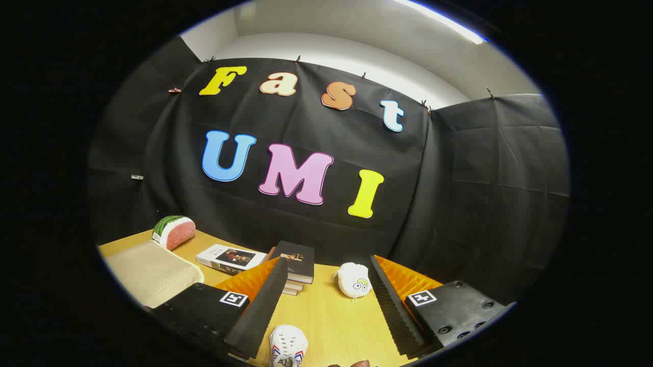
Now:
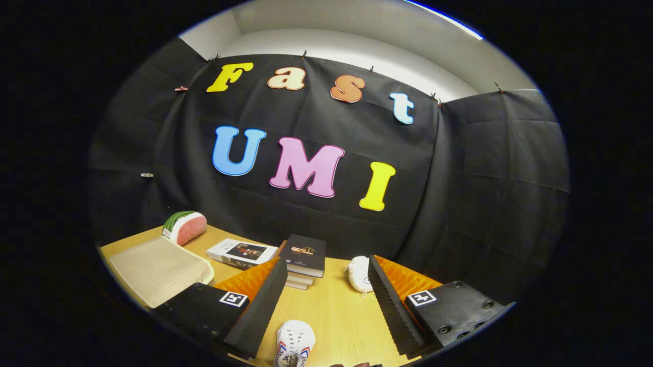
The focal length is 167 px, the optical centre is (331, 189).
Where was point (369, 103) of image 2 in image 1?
[359, 111]
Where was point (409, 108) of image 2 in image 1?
[399, 115]
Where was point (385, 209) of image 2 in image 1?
[374, 216]
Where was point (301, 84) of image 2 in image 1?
[292, 90]
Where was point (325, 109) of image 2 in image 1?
[315, 116]
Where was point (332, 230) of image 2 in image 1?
[321, 236]
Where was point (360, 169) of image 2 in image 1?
[348, 177]
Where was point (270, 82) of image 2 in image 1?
[262, 87]
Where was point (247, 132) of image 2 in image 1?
[237, 138]
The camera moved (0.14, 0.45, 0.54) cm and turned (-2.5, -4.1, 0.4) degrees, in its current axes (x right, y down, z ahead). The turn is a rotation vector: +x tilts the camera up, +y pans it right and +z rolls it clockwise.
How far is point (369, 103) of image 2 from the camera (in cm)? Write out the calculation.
In image 1: (359, 111)
Lens distortion: too large to triangulate
Depth by eye: about 91.3 cm
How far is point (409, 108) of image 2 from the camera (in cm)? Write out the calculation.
In image 1: (399, 115)
Lens distortion: too large to triangulate
Depth by eye: about 95.4 cm
